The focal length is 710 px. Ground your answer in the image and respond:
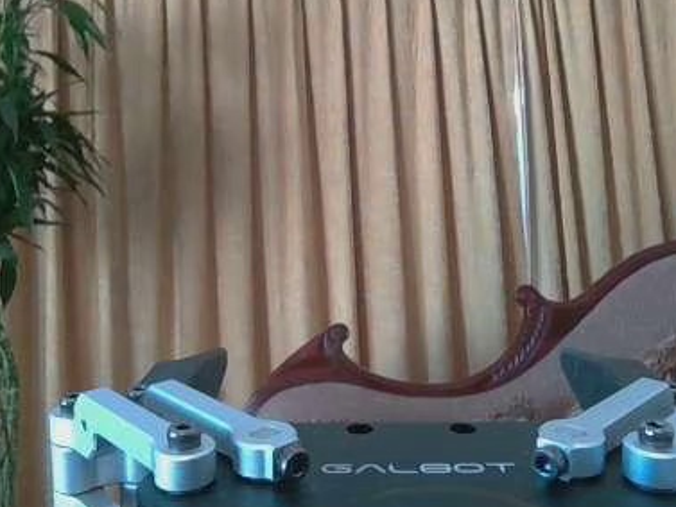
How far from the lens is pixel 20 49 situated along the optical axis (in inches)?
79.75

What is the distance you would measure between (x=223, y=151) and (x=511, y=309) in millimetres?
1200

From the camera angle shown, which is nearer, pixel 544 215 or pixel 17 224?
pixel 17 224

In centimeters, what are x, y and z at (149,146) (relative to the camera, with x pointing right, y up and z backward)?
(-69.4, 40.0, -260.5)

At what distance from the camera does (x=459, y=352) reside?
258.3 cm

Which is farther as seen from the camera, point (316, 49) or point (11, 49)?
point (316, 49)

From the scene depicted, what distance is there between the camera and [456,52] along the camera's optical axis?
2591 millimetres

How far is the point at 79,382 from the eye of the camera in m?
2.606

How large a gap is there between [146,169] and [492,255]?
1303mm

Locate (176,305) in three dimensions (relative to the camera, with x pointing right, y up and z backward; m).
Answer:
(-0.584, -0.185, -2.600)

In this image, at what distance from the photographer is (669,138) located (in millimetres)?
2610

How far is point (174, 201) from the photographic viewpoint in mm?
2602

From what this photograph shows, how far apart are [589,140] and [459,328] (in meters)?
0.860

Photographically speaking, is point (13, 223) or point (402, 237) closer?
point (13, 223)

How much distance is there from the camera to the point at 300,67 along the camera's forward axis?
2611 millimetres

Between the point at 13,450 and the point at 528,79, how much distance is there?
2070 mm

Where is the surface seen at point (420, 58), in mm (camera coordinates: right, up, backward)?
(310, 734, -2595)

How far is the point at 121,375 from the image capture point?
2534 mm

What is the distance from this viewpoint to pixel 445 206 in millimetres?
2581

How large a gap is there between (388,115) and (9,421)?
1.572 meters

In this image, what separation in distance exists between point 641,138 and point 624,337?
3.259 ft
